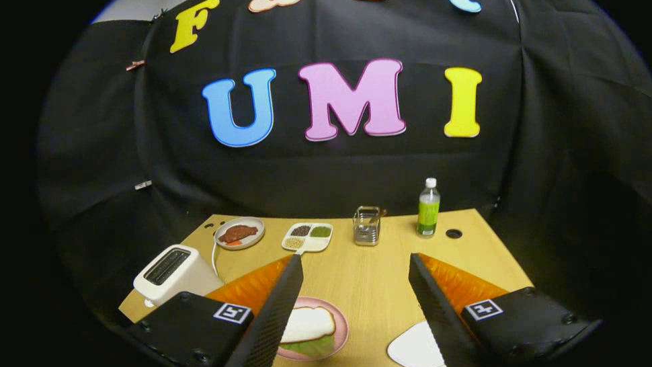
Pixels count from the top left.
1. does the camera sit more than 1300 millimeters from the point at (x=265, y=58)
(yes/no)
no
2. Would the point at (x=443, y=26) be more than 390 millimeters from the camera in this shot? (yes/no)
yes
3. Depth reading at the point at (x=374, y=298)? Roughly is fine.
436 millimeters
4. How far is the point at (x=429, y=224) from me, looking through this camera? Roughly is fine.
581 millimeters
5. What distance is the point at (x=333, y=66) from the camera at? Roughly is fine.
637 millimeters
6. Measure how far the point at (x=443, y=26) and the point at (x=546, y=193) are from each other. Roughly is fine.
850 millimeters
